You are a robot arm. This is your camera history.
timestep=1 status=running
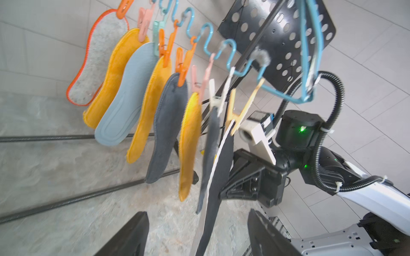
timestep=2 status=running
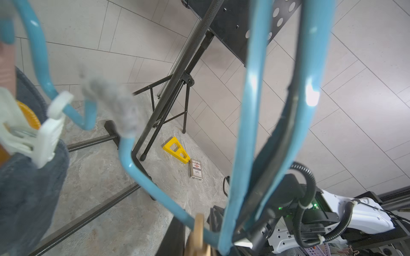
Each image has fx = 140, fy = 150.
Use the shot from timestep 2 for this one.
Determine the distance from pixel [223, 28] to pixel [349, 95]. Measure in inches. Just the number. 20.9
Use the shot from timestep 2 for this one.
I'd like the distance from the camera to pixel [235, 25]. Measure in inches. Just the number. 15.0
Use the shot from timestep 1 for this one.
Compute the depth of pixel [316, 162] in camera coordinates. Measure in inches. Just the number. 10.3
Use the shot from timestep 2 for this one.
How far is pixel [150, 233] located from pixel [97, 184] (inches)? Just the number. 7.9
